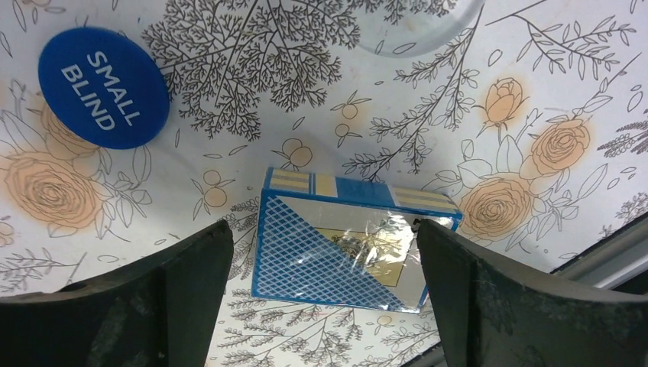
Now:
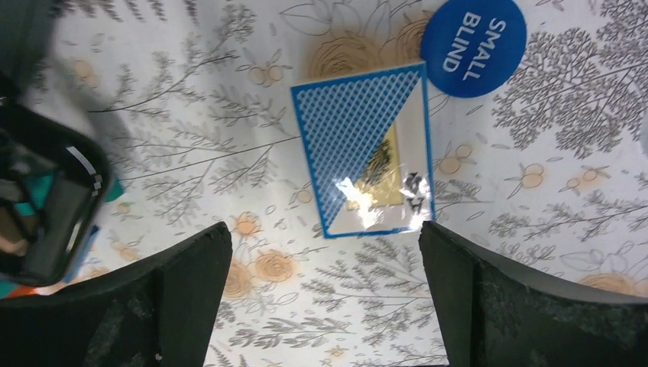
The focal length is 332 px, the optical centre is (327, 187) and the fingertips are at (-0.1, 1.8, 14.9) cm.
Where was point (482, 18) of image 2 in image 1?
[79, 64]
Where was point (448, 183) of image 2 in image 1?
[233, 212]
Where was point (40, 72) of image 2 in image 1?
out of view
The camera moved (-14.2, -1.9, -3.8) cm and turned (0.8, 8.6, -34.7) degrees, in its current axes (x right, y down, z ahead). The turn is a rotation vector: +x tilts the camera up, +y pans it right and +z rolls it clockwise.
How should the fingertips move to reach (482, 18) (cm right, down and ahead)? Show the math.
Same point in image 1: (79, 64)
Lens distortion: small
With the camera's turn undone = (79, 64) rotated by (-0.8, -8.6, 34.7) degrees = (129, -91)
Disparity in x = 129 − 482 = -353 px
Pixels from centre = 129 − 327 = -198 px
Depth = (focal length × move right − pixels from centre × move ahead) / disparity = (332 × (-14.2) − (-198) × (-3.8)) / (-353) = (-4714.4 − 752.4) / (-353) = -5466.8 / (-353) = 15.5 cm
Right of the camera ≈ 7.4 cm
Down from the camera ≈ -8.0 cm
From the fingertips = (right, down, depth) − fingertips = (7.4, -8.0, 15.5) − (-0.1, 1.8, 14.9) = (7.5, -9.8, 0.6) cm
Would closing now pinch that exact spot? no
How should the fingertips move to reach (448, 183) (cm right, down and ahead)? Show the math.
Same point in image 1: (233, 212)
Lens distortion: small
With the camera's turn undone = (233, 212) rotated by (-0.8, -8.6, 34.7) degrees = (181, 141)
Disparity in x = 181 − 448 = -267 px
Pixels from centre = 181 − 327 = -146 px
Depth = (focal length × move right − pixels from centre × move ahead) / disparity = (332 × (-14.2) − (-146) × (-3.8)) / (-267) = (-4714.4 − 554.8) / (-267) = -5269.2 / (-267) = 19.7 cm
Right of the camera = (x − centre x) × depth / focal length = (448 − 327) × 19.7 / 332 = 7.2 cm
Down from the camera = (y − centre y) × depth / focal length = (183 − 187) × 19.7 / 332 = -0.2 cm
From the fingertips = (right, down, depth) − fingertips = (7.2, -0.2, 19.7) − (-0.1, 1.8, 14.9) = (7.3, -2.0, 4.8) cm
Would closing now pinch that exact spot? no
